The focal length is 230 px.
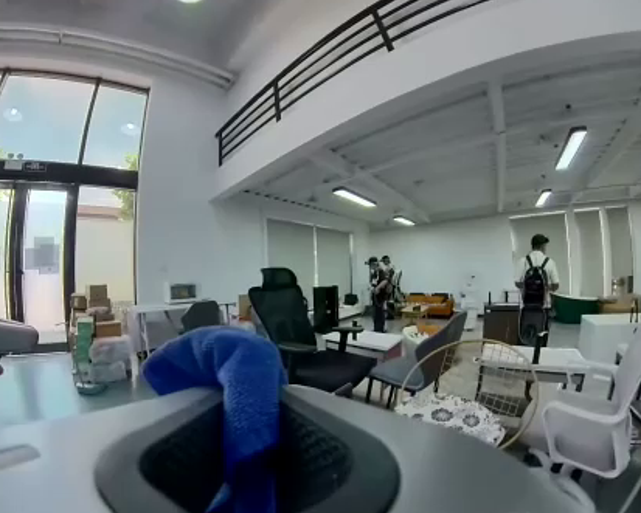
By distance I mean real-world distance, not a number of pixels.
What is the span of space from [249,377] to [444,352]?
133.5cm

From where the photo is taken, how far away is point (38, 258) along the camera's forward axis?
1689 mm

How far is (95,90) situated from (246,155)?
9.640 ft

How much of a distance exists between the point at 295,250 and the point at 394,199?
233.1 cm

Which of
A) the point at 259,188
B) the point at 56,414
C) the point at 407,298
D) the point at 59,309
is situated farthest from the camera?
the point at 407,298

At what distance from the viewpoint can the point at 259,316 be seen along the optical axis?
1468mm

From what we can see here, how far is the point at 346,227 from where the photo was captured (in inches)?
255.21

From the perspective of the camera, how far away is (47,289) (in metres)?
1.762

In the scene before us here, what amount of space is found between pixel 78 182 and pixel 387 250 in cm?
677.3

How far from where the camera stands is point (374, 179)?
12.454ft

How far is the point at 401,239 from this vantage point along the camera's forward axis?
632.1 cm

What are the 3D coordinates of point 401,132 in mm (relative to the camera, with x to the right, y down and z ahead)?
(961, -1396, 2580)

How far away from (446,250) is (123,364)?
645.6 cm

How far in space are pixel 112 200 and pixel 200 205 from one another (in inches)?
56.01

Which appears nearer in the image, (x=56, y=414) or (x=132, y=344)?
(x=56, y=414)

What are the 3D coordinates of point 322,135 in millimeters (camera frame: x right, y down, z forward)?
(52, -1133, 2124)

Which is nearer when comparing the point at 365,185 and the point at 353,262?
the point at 365,185

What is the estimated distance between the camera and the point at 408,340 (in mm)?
3311

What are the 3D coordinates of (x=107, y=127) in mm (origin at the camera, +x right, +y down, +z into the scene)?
(-3165, -2163, 2472)

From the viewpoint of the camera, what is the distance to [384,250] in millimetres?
6471

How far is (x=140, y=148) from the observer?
9.146ft

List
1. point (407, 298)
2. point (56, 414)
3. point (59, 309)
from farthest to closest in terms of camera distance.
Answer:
1. point (407, 298)
2. point (59, 309)
3. point (56, 414)

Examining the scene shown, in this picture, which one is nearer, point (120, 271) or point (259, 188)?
point (120, 271)
